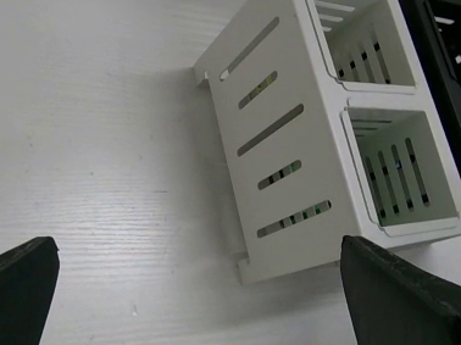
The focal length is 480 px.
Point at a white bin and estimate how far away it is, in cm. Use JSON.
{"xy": [337, 150], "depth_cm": 27.3}
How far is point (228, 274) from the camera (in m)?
0.360
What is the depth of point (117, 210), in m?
0.334
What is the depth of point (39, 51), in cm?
34.4
